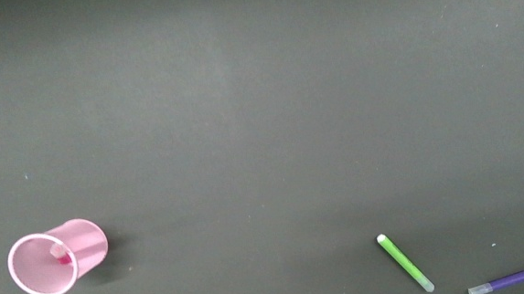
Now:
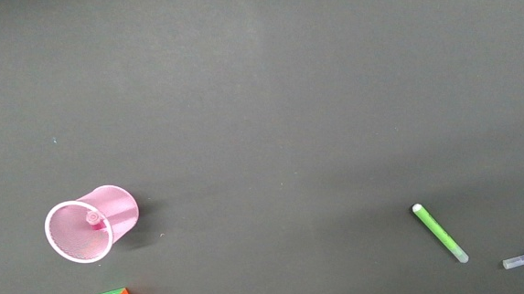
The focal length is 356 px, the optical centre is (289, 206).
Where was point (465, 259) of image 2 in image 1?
[431, 288]
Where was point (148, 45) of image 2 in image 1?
[121, 86]
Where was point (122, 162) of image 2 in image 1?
[93, 197]
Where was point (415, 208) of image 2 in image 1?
[380, 238]
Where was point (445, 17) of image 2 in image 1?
[396, 62]
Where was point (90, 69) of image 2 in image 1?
[65, 108]
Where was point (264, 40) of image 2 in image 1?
[231, 82]
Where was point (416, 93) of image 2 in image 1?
[374, 130]
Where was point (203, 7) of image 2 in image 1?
[173, 53]
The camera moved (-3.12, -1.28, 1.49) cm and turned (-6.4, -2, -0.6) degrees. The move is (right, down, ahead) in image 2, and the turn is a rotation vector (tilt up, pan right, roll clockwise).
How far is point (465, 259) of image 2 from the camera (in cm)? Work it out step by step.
In image 1: (431, 288)
Lens distortion: small
With the camera's turn undone = (431, 288) rotated by (6.4, 2, 0.6) degrees = (442, 249)
Disparity in x = 442 - 465 = -23 px
Pixels from centre = 442 - 289 = 153 px
Depth = (focal length × move right - pixels from centre × move ahead) / disparity = (356 × (-3.12) - 153 × 1.49) / (-23) = (-1110.72 - 227.97) / (-23) = -1338.69 / (-23) = 58.2 cm
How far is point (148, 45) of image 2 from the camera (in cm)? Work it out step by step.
In image 1: (121, 86)
Lens distortion: small
With the camera's turn undone = (121, 86) rotated by (6.4, 2, 0.6) degrees = (130, 40)
Disparity in x = 130 - 148 = -18 px
Pixels from centre = 130 - 289 = -159 px
Depth = (focal length × move right - pixels from centre × move ahead) / disparity = (356 × (-3.12) - (-159) × 1.49) / (-18) = (-1110.72 - (-236.91)) / (-18) = -873.81 / (-18) = 48.5 cm
